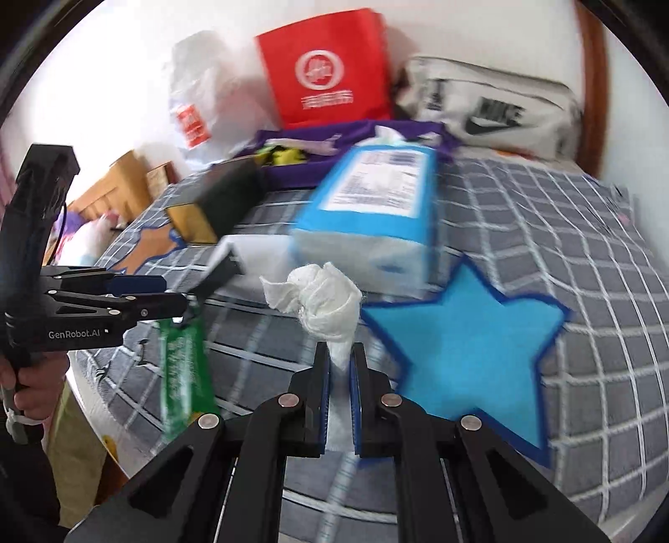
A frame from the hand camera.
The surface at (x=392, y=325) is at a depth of 16 cm.
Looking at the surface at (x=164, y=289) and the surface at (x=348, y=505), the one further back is the surface at (x=164, y=289).
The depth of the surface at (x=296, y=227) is 17 cm.
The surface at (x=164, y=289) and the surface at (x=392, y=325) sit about 20 cm from each other.
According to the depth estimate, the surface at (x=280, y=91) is 40 cm from the camera.
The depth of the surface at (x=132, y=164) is 68 cm.
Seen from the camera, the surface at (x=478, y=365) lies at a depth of 13 cm.
